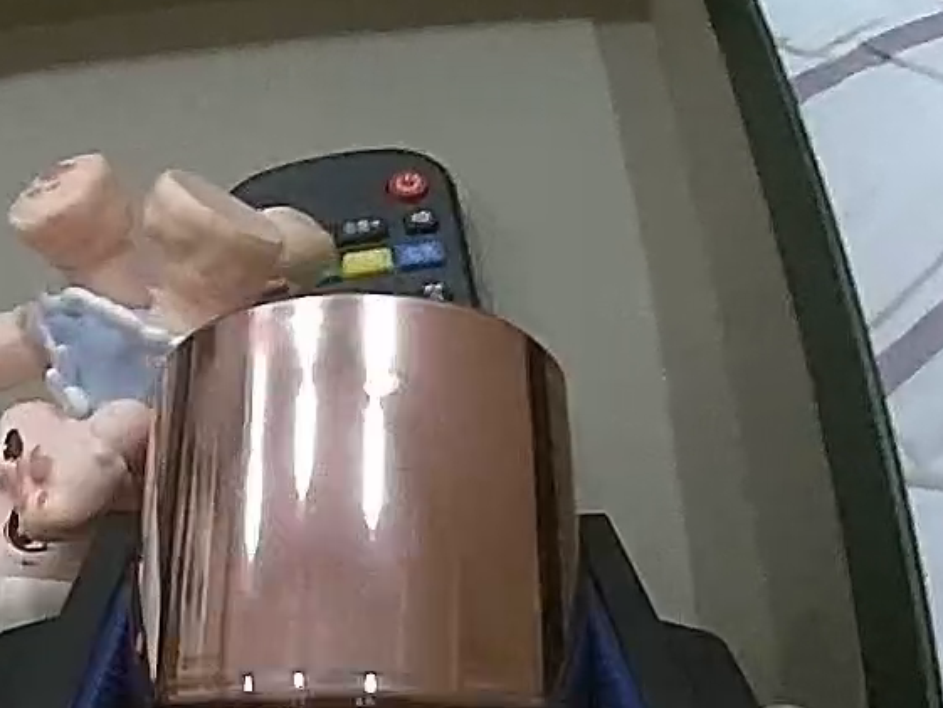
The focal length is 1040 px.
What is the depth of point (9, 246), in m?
0.211
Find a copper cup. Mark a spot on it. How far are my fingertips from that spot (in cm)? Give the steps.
Where the fingertips would meet: pixel (358, 570), depth: about 12.9 cm
Copper cup: pixel (355, 470), depth: about 9.2 cm
Ahead = object depth - fingertip depth = 9.2 - 12.9 = -3.7 cm
Right of the fingertips: about -0.1 cm
Down from the fingertips: about -2.0 cm
Distance = sqrt(ahead^2 + right^2 + down^2) = sqrt((-3.7)^2 + (-0.1)^2 + (-2.0)^2) = 4.2 cm
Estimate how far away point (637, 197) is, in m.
0.196
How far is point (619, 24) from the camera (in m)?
0.224
